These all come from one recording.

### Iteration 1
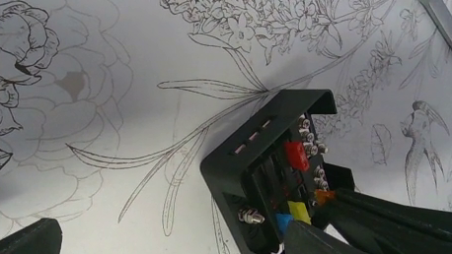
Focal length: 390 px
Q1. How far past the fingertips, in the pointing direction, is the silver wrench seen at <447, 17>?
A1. The silver wrench seen at <447, 17> is 26.8 cm ahead.


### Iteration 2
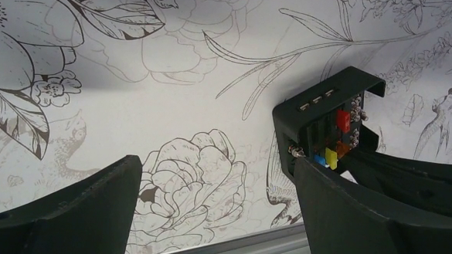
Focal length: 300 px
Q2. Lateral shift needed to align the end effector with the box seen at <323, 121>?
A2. I'd say 8.9 cm right.

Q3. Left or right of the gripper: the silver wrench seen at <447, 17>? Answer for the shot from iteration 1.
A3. Right, I think.

